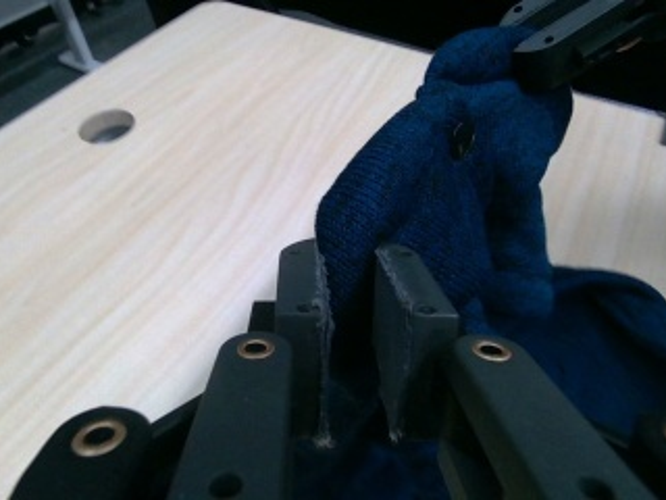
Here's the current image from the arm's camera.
Would you say the spot at 359,453 lies more than 300 mm from where the camera is? Yes or no?
no

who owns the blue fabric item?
i can't tell who owns it from the photo.

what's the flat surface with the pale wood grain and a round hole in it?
a table top

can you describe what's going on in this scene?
a dark gripper in the foreground has its two jaws at a piece of blue fabric, while another dark gripper at the upper right seems to hold the top of it. the fabric is bunched up over a light wood-grain table with a round hole in it. the background beyond the table is mostly dark.

